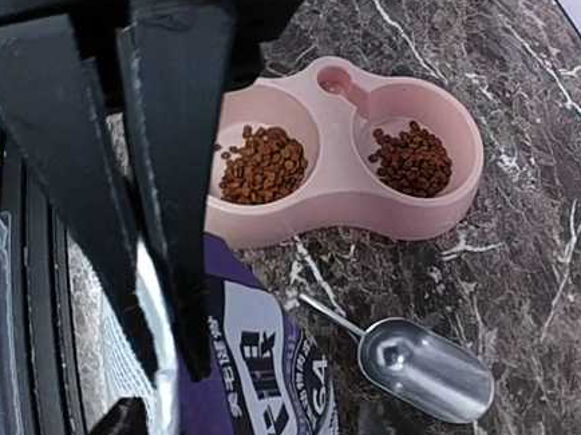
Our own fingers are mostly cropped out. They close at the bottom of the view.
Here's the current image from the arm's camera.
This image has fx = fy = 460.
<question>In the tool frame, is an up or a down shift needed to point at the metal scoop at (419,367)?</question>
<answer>Move down.</answer>
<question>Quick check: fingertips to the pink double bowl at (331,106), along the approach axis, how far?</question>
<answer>The pink double bowl at (331,106): 34 cm.</answer>
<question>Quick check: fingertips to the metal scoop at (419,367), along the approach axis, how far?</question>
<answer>The metal scoop at (419,367): 17 cm.</answer>
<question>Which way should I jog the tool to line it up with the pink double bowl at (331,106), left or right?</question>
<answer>Right, no doubt.</answer>
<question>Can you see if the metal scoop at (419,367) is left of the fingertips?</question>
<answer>nope</answer>
